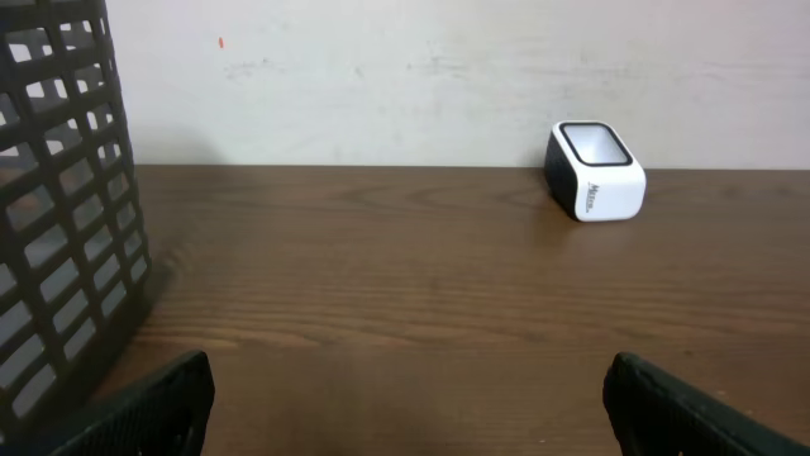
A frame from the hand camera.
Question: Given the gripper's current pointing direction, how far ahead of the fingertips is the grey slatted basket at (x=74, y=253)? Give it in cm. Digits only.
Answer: 14.0

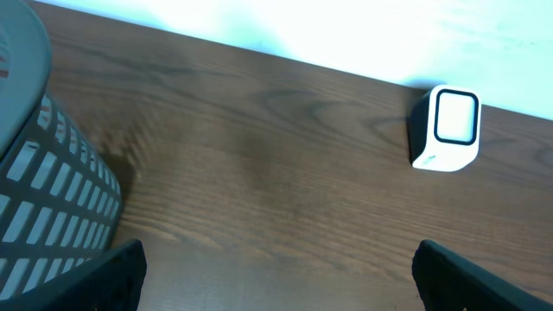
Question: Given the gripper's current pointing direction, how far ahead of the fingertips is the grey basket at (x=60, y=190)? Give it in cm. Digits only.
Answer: 11.9

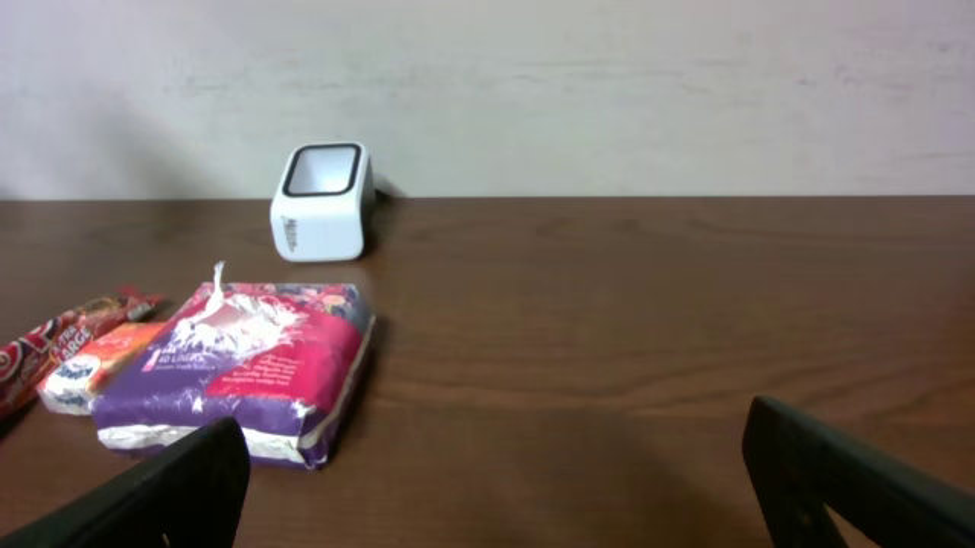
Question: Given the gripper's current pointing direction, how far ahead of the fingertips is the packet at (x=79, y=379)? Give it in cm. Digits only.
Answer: 18.3

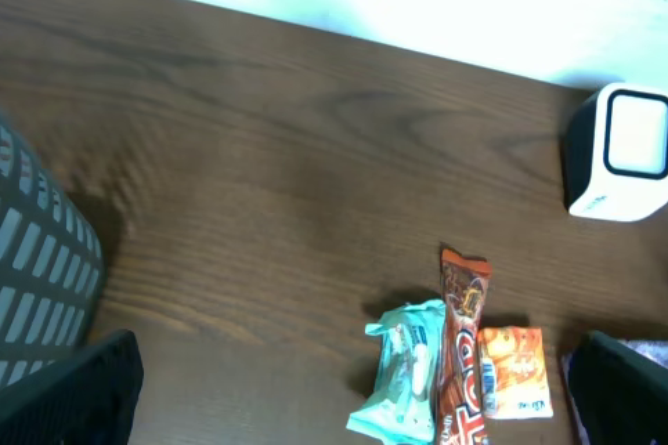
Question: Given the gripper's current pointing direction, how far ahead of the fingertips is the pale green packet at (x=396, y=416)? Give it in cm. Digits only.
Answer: 16.8

